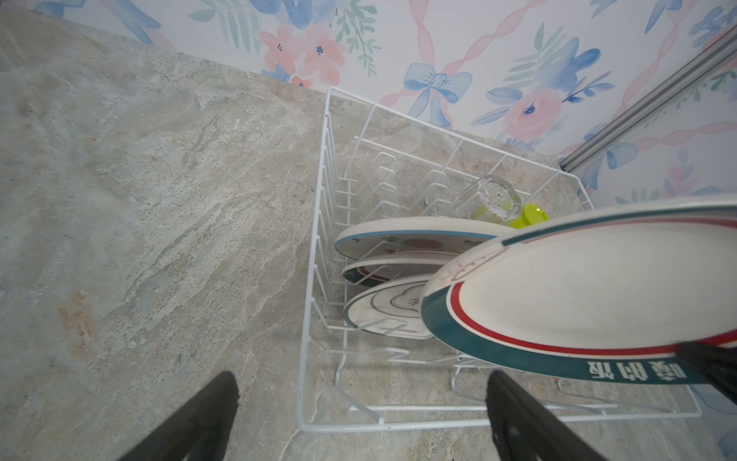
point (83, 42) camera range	36.1 centimetres
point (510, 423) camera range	7.9 centimetres
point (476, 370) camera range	34.3 centimetres
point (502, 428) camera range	8.4 centimetres
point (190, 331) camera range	25.4 centimetres
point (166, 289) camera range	26.3 centimetres
